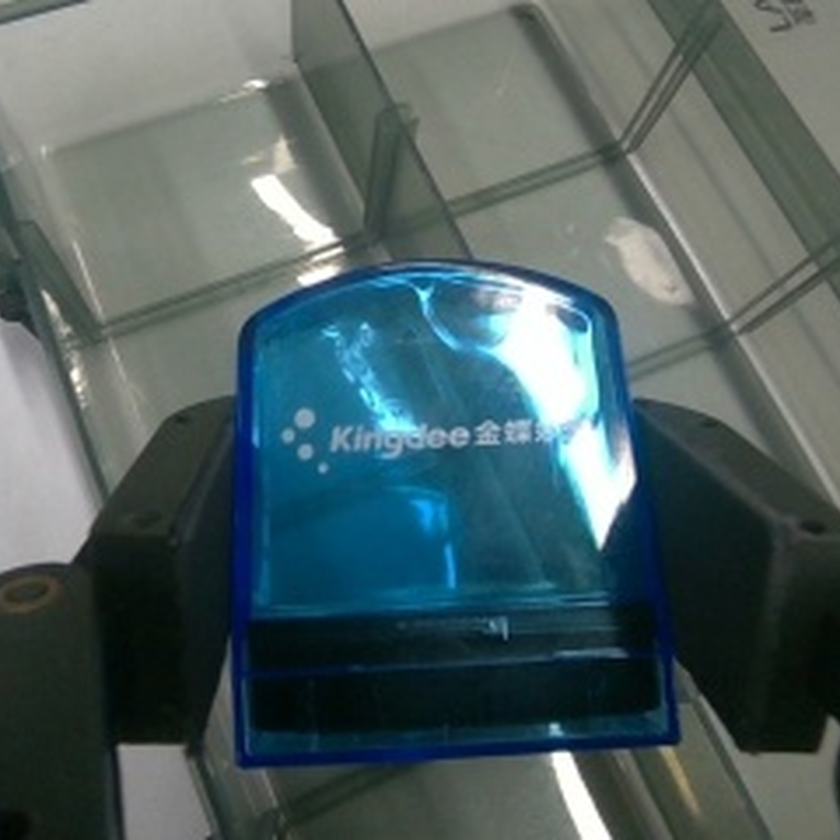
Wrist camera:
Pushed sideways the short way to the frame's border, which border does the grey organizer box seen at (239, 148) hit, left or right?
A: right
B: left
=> B
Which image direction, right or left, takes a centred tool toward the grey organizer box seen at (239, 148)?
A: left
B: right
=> A
